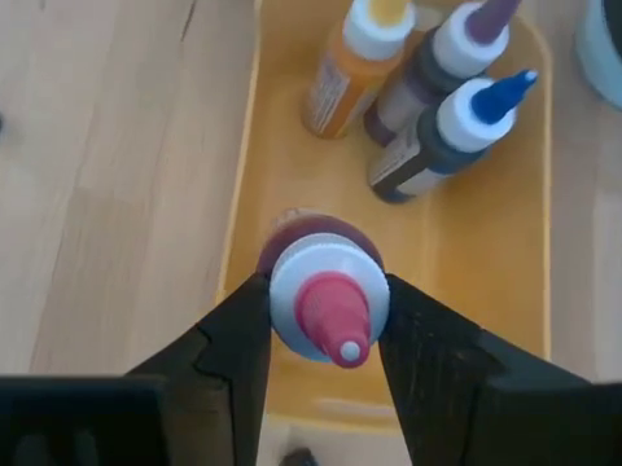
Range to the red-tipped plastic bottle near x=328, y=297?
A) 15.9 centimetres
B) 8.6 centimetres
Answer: B
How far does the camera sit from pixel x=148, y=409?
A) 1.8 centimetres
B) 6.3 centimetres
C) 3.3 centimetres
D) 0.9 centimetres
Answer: C
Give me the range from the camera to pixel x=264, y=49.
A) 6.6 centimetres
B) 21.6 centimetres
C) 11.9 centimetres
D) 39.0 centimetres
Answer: B
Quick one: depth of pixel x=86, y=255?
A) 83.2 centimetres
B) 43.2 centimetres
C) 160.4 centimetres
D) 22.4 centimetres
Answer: D
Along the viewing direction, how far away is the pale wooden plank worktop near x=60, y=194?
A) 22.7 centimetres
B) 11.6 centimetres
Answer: A
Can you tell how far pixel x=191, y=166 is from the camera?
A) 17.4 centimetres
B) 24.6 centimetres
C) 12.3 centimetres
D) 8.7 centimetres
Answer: B
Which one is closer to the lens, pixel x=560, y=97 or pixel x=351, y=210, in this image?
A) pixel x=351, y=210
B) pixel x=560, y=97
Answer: A
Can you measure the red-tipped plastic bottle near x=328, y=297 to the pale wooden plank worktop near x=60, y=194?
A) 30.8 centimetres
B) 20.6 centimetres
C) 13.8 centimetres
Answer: B
